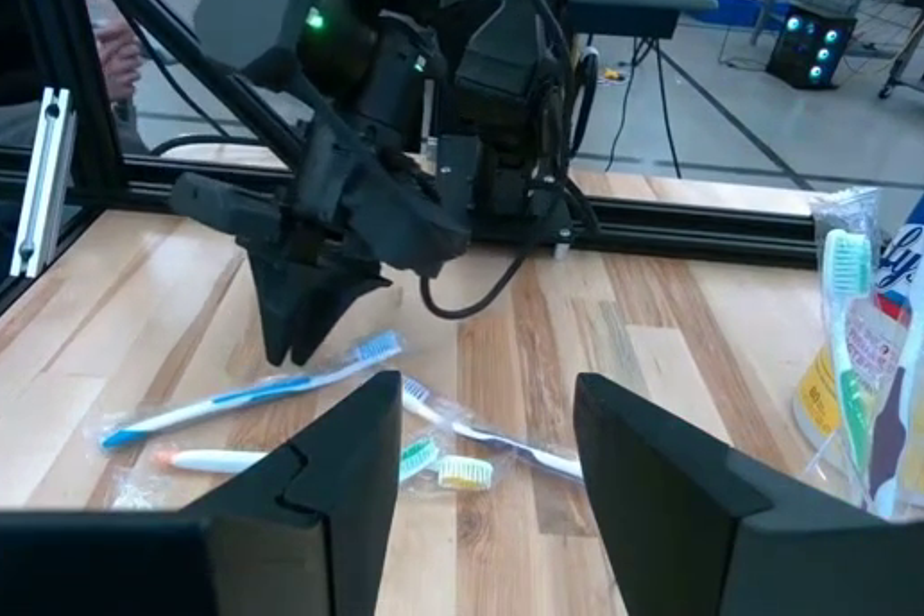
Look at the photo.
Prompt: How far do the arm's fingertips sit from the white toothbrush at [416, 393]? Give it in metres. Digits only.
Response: 0.269

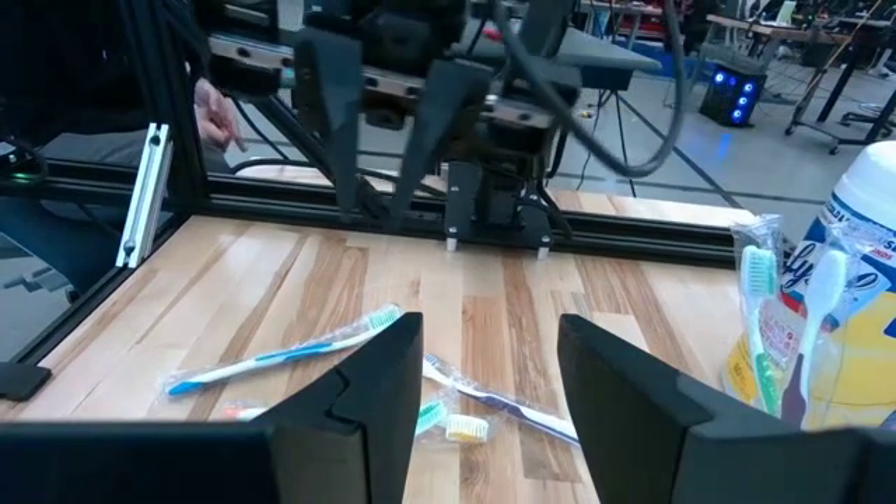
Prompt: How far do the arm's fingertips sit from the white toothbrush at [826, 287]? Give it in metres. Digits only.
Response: 0.207

